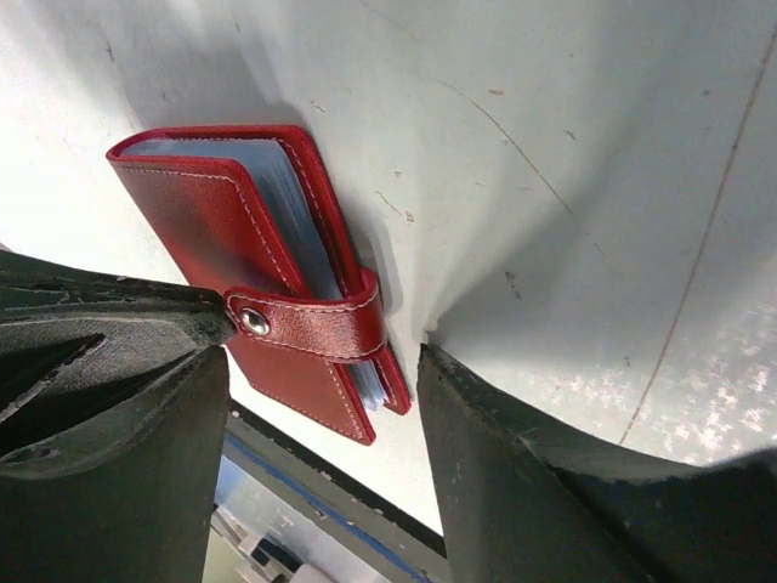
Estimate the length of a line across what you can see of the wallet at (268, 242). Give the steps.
True size ≈ 10.1 cm
Opposite edges: (195, 127), (374, 408)
Size in pixels = √((374 - 195)² + (408 - 127)²) = 333 px
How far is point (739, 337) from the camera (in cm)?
8.6
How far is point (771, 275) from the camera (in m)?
0.076
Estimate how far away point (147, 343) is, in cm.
14.6
